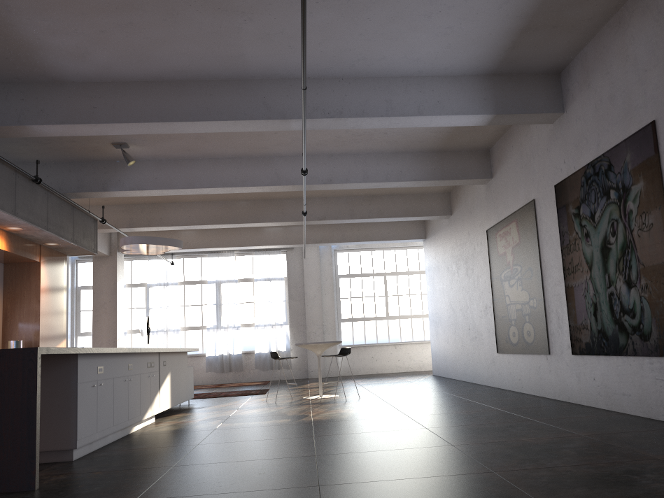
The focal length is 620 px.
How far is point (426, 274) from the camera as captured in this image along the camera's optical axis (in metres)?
16.0

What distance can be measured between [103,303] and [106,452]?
10.00m

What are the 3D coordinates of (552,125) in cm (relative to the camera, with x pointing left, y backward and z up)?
(-278, -772, 156)

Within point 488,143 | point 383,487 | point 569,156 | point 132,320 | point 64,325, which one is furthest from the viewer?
point 132,320

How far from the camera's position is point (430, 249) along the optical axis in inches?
606

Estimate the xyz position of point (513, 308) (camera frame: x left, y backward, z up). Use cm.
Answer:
(-280, -943, -91)

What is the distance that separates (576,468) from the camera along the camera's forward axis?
3.79m

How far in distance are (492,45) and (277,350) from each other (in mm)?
12739

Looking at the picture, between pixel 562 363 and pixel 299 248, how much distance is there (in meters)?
11.6

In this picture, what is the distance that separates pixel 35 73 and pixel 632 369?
22.9 ft

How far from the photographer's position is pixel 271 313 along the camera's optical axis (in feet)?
59.4

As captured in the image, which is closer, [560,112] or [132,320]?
[560,112]

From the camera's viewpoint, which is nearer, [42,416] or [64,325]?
[42,416]

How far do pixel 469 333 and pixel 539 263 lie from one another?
4001mm

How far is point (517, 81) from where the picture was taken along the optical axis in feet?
24.3

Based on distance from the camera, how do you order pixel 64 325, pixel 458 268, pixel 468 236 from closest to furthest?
1. pixel 64 325
2. pixel 468 236
3. pixel 458 268

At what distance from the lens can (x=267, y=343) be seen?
58.6ft

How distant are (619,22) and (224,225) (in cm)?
876

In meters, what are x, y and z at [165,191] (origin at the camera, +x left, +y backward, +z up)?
(2.67, -10.10, 0.92)

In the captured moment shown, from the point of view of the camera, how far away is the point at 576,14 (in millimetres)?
6074

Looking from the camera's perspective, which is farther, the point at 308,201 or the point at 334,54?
the point at 308,201

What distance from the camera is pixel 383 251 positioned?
18871 mm

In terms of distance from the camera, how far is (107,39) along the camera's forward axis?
6240 mm
